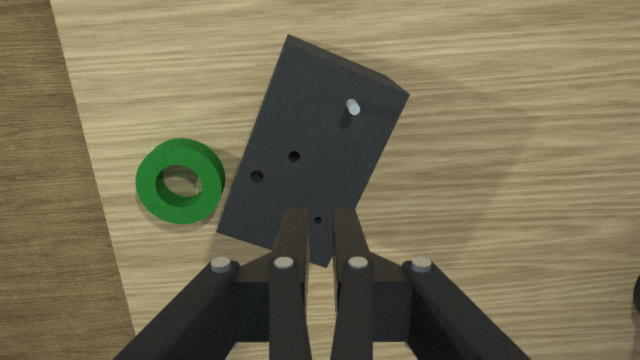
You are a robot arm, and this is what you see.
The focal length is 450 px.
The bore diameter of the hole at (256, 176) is 8mm.
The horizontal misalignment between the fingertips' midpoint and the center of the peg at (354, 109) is 29mm.
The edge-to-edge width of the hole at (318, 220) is 5mm.
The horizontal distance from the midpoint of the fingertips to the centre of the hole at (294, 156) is 15mm.
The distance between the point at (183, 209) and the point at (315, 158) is 117mm.
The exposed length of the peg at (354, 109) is 14mm.
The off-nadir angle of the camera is 22°.
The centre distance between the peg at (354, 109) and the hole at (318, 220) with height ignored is 73mm.
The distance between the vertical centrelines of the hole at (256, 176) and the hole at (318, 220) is 46mm.
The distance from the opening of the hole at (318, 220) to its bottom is 6mm.
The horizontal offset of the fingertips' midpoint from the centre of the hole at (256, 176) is 39mm.
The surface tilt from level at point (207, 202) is 0°.
